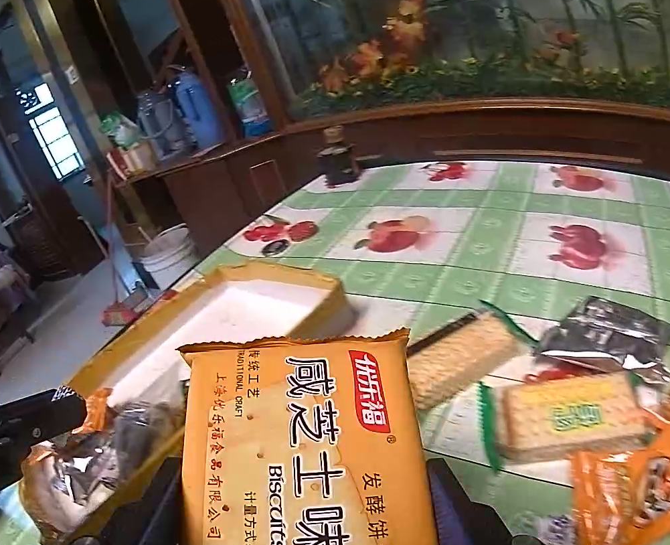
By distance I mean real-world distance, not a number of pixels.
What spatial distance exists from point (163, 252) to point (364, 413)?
2051 mm

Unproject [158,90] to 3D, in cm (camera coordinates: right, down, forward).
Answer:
(-78.9, -90.1, 169.1)

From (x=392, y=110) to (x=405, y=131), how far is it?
8.1 centimetres

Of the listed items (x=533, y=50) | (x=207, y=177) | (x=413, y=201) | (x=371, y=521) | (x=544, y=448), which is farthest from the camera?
(x=207, y=177)

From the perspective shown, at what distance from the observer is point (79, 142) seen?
6.605ft

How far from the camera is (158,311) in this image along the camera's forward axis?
1.325ft

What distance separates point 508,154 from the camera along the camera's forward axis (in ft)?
3.808

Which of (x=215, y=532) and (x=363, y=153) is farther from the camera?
(x=363, y=153)

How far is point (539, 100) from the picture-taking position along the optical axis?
1.033 meters

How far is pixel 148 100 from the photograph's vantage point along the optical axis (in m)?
1.586

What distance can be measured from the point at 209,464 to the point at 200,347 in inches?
1.68

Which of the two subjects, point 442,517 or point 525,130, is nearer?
point 442,517

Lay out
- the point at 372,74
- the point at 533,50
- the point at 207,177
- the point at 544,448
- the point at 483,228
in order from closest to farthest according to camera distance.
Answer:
the point at 544,448
the point at 483,228
the point at 533,50
the point at 372,74
the point at 207,177

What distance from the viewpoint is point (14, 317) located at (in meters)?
2.622

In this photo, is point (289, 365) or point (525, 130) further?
point (525, 130)

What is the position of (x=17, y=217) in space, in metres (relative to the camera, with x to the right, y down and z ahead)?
(-3.204, -0.760, 3.324)

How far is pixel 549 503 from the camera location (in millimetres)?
171

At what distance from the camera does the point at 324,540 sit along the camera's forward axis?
0.084m

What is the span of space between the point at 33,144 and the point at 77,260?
1199 millimetres

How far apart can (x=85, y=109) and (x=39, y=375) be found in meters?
1.620

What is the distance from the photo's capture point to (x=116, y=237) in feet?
7.793

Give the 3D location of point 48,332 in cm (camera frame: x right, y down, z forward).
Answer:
(-214.8, 35.2, 254.6)

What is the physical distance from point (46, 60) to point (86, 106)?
0.454 meters
